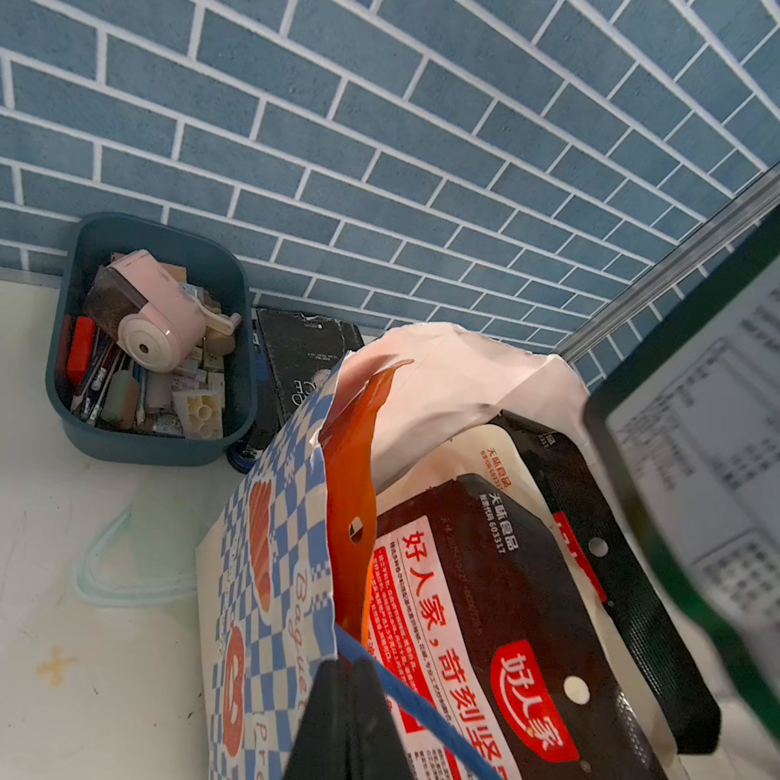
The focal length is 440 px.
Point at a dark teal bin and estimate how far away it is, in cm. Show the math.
Position in the image: (106, 234)
Opposite edges: (139, 463), (177, 229)
Size in pixels = sqrt((177 - 139)**2 + (463 - 229)**2) = 237 px
Real size ~ 24.0 cm
Depth = focal length * real size / size in pixels = 440 * 24.0 / 237 = 44.6 cm
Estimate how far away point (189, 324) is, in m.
0.401
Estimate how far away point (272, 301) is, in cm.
58.6
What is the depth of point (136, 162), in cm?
40.4
